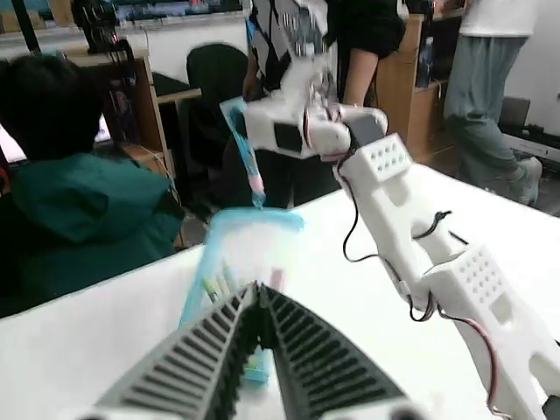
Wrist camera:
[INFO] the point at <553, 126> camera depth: 207.0 cm
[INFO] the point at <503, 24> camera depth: 148.4 cm
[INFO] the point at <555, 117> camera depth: 205.2 cm
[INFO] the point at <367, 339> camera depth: 44.9 cm
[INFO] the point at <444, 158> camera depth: 238.3 cm
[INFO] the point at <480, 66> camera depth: 159.2 cm
